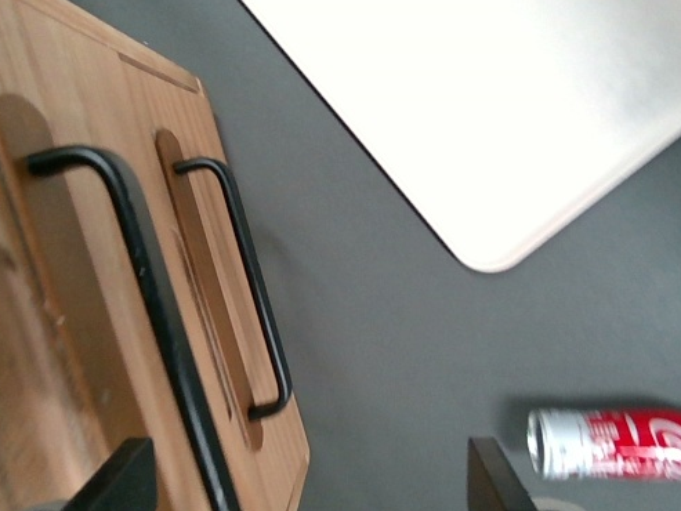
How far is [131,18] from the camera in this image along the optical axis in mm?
437

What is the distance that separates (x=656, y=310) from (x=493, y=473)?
39.3 centimetres

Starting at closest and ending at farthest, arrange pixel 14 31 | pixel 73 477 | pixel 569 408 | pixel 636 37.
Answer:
pixel 73 477
pixel 14 31
pixel 636 37
pixel 569 408

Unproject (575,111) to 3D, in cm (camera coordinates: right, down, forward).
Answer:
(18.5, -11.4, 42.0)

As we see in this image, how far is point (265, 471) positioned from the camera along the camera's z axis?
343 mm

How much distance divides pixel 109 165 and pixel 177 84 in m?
0.23

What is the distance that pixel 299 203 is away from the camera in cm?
44.9

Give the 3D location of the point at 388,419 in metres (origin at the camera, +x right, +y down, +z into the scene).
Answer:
(0.043, 0.146, 0.470)

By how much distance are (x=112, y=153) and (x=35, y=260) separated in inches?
1.63

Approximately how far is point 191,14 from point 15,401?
37.0cm

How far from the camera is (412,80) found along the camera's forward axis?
16.77 inches

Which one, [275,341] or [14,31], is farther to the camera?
[275,341]

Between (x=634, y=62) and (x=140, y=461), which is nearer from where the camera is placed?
(x=140, y=461)

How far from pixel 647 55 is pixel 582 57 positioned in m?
0.05

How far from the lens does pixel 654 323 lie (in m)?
0.44

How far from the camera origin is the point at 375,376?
0.47 m

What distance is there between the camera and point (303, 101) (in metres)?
0.44

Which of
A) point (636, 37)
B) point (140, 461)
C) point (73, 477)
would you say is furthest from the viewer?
point (636, 37)

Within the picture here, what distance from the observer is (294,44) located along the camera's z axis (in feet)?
1.41

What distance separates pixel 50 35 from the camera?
0.21m

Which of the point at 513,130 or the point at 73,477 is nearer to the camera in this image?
the point at 73,477

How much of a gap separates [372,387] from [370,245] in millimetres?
126

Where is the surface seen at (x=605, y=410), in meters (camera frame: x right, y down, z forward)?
(0.227, 0.133, 0.452)
